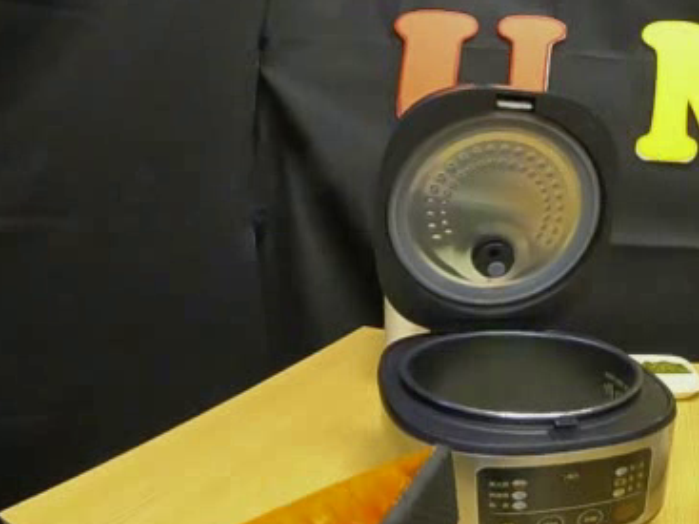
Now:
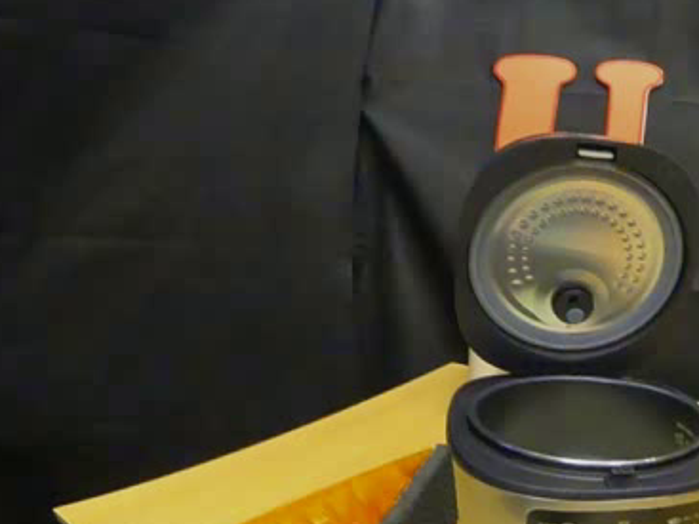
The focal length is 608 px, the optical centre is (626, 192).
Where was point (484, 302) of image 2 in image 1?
[404, 259]
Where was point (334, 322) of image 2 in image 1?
[240, 294]
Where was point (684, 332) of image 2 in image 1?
[598, 283]
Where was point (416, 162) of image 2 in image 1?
[315, 121]
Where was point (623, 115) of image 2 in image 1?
[526, 69]
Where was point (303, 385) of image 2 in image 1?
[215, 361]
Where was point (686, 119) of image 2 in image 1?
[589, 73]
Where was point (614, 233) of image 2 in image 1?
[532, 185]
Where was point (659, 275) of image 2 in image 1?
[577, 227]
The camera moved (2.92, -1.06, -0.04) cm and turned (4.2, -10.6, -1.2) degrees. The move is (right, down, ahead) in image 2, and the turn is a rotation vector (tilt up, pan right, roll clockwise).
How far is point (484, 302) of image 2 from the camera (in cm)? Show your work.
Same point in image 1: (404, 259)
Lens distortion: too large to triangulate
Depth by eye ≈ 55.4 cm
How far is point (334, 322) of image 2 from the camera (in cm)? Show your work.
Same point in image 1: (240, 294)
Lens distortion: too large to triangulate
Depth by eye ≈ 112.6 cm
